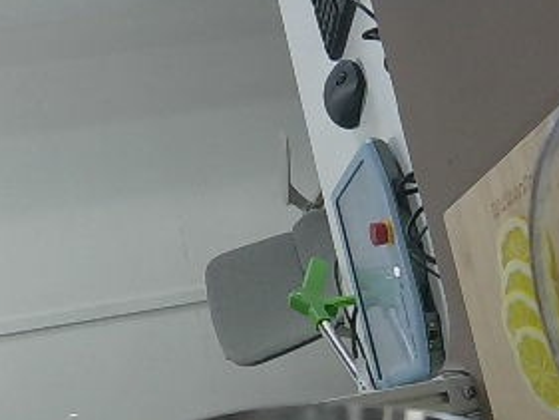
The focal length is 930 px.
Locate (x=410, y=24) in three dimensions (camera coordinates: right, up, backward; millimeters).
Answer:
(104, 147, -755)

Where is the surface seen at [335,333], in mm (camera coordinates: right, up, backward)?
(76, -169, -1263)

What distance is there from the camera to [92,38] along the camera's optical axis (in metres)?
2.861

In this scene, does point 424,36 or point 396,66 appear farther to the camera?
point 396,66

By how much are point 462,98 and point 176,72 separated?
227.1 cm

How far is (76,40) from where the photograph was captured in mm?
2851

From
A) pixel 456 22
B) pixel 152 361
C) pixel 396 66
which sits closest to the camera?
pixel 456 22

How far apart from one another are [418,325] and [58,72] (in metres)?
2.008

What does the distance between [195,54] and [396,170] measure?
1.886 meters

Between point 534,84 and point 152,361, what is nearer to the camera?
point 534,84

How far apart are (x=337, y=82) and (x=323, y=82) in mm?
168

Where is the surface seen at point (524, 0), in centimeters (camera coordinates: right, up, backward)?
(14.7, 12.5, -57.3)

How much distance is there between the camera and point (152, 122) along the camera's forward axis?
2823 millimetres

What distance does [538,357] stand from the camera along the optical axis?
0.559 metres

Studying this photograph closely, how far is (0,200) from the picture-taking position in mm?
2681

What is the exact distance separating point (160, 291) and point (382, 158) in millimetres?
1648

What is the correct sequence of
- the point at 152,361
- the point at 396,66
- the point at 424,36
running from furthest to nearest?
the point at 152,361 > the point at 396,66 > the point at 424,36

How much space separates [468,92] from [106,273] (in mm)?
2111

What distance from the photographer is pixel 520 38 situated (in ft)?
1.909

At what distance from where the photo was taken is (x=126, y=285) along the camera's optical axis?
2.661 meters

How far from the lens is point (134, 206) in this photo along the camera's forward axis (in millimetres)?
2740

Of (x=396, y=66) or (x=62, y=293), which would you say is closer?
(x=396, y=66)

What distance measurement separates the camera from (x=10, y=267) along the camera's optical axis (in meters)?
2.627
